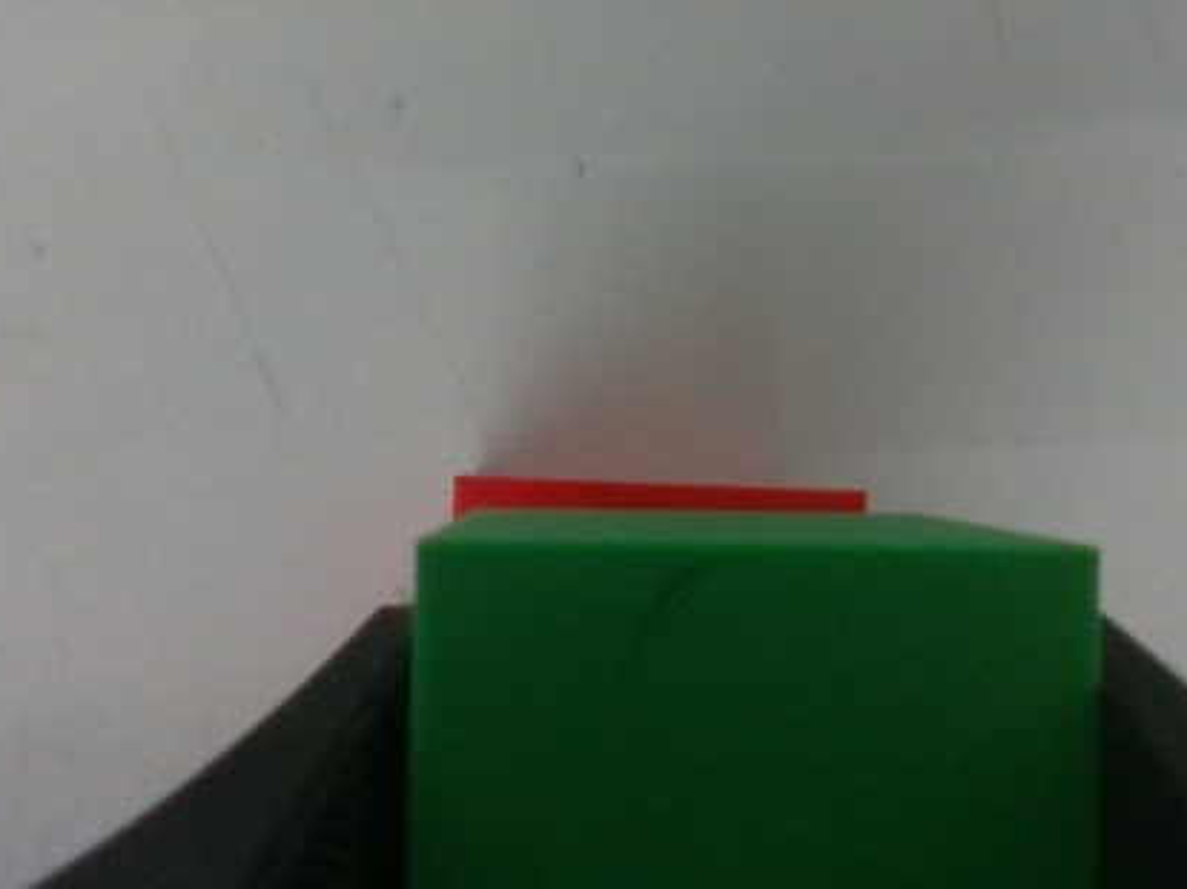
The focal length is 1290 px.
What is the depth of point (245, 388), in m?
0.20
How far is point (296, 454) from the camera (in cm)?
20.0
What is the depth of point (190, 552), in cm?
19.8
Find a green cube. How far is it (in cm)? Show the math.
Location: (746, 701)
Opposite edges: (414, 699), (1093, 699)
Size in the image = 1093 - 414 = 679 px
Actual size ≈ 5.2 cm
Distance = focal length · actual size / size in the image = 1290 · 5.2 / 679 = 9.9 cm
